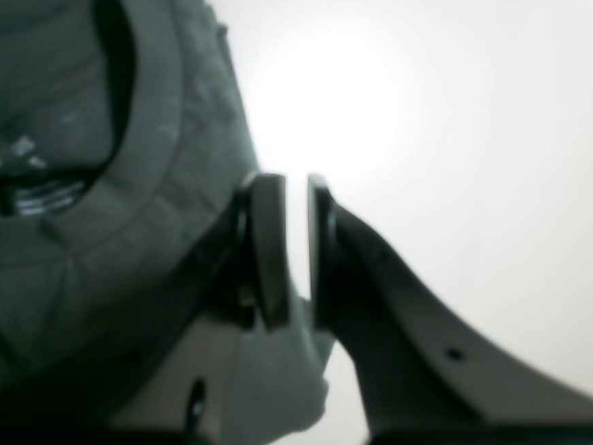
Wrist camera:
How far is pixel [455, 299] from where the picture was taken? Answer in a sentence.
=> Pixel [455, 299] lies at roughly 10.5 inches from the camera.
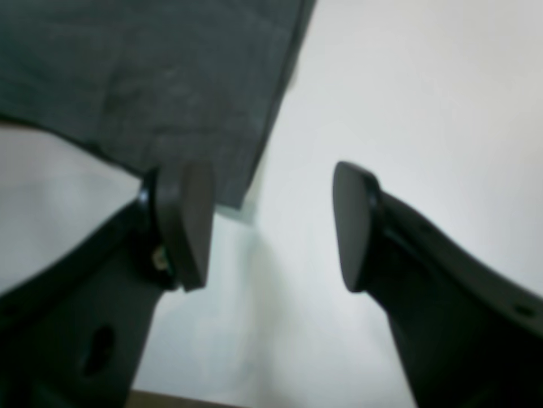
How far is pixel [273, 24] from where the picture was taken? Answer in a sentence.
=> Pixel [273, 24] lies at roughly 6.1 inches from the camera.
